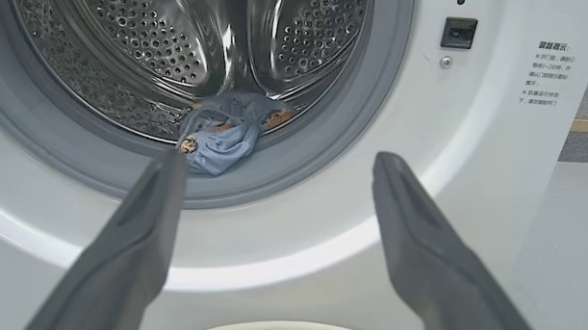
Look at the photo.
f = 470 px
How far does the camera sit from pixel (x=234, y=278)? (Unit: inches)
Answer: around 17.6in
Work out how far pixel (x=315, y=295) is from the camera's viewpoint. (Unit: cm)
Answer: around 45.0cm
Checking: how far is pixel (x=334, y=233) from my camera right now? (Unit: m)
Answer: around 0.430m
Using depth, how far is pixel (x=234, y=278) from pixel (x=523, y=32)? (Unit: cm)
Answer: around 31.7cm
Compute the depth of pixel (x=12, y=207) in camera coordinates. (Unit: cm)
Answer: around 41.2cm
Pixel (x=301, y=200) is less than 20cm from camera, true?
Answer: no
